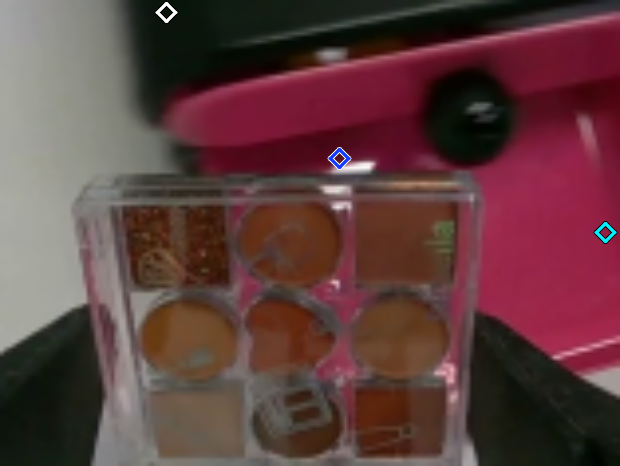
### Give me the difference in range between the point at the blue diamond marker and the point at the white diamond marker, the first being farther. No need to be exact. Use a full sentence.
Depth-wise, the point at the blue diamond marker exceeds the point at the white diamond marker by 9 cm.

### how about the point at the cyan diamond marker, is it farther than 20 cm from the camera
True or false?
true

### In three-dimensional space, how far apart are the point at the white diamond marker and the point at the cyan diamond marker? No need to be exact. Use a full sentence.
The estimated distance from the point at the cyan diamond marker to the point at the white diamond marker is 20 cm.

